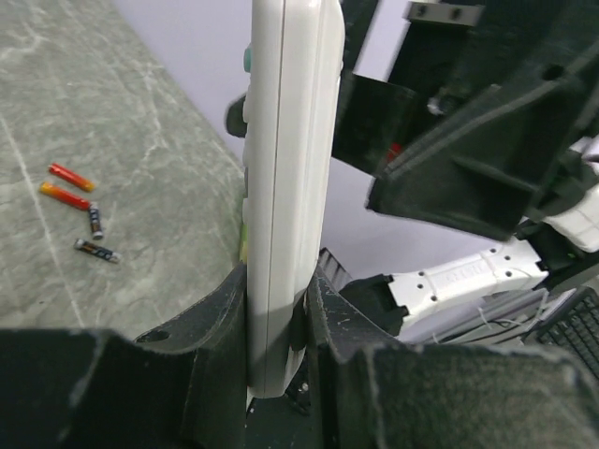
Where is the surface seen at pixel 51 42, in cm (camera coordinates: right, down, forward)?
(-32.9, -24.6, 48.2)

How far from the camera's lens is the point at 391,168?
11.4 cm

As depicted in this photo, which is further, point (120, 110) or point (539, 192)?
point (120, 110)

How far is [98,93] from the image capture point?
500 millimetres

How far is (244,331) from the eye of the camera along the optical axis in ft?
0.37

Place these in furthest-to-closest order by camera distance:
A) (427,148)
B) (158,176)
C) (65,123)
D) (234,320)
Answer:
(158,176)
(65,123)
(427,148)
(234,320)

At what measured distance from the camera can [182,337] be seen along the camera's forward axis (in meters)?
0.07

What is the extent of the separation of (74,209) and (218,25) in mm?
495

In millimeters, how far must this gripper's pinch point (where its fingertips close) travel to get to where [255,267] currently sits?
50

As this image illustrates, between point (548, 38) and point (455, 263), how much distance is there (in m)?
0.37

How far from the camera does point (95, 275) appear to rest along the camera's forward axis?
0.34 meters

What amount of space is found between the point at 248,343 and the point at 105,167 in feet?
1.30

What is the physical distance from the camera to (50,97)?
16.70 inches

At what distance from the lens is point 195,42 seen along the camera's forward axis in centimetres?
71.0

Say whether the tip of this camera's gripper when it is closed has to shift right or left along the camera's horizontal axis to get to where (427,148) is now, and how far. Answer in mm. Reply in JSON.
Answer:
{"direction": "right", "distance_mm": 47}

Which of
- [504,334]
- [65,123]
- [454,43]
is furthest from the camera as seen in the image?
[504,334]

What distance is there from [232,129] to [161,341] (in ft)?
0.41

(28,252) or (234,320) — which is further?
(28,252)

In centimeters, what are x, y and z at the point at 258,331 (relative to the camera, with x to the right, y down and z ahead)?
(-1.2, 3.1, 10.7)

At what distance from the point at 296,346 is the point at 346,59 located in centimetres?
15.8

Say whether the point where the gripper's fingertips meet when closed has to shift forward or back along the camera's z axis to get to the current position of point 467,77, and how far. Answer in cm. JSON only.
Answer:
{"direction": "forward", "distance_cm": 2.0}

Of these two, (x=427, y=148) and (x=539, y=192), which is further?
(x=539, y=192)

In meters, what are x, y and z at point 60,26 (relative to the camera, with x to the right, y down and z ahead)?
(-0.341, -0.287, 0.519)

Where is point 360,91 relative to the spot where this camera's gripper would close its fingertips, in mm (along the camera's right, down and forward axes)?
(42, -96, 62)

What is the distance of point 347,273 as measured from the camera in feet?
2.65

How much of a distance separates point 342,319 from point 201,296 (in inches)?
14.52

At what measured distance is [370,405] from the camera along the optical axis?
0.126ft
